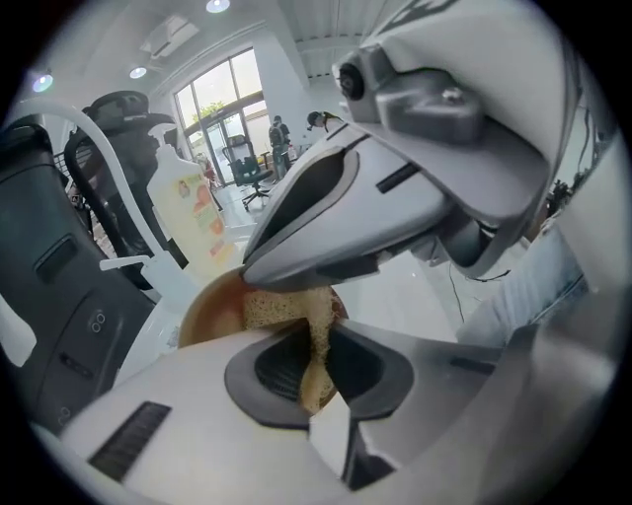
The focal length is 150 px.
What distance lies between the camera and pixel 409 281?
0.687 feet

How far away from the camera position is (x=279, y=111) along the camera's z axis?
10.502 feet

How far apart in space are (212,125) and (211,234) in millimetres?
5930

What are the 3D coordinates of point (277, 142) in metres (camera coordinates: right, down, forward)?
(-0.718, -2.103, 2.592)

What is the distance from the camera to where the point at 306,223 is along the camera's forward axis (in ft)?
0.247

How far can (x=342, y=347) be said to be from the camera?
0.198 feet

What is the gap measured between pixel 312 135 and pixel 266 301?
4.683 metres

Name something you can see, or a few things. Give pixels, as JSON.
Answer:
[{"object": "bowl", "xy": [209, 307]}, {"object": "yellowish sponge", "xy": [286, 307]}]

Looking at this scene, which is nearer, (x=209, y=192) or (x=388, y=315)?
(x=388, y=315)

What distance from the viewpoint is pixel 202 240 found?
23.8 centimetres

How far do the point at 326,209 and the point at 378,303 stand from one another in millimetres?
195

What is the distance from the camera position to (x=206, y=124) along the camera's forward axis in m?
3.396

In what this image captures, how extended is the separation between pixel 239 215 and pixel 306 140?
302.7cm

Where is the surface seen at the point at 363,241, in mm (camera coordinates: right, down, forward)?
(19, -2, 54)

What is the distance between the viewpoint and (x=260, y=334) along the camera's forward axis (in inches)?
2.38

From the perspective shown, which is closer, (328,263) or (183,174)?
(328,263)

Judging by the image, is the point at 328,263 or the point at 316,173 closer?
the point at 328,263

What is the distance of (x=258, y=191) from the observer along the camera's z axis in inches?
92.87
